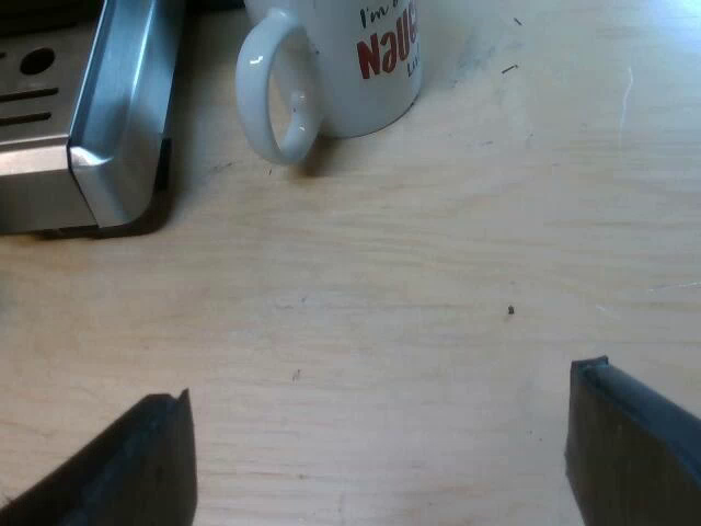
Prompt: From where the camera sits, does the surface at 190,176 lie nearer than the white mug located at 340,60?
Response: no

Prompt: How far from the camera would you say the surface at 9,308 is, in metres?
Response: 0.33 m

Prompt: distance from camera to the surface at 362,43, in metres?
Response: 0.30 m

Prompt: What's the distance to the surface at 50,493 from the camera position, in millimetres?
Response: 75 mm

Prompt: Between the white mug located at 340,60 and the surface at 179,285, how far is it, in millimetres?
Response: 131 mm

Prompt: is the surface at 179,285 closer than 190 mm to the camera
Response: no

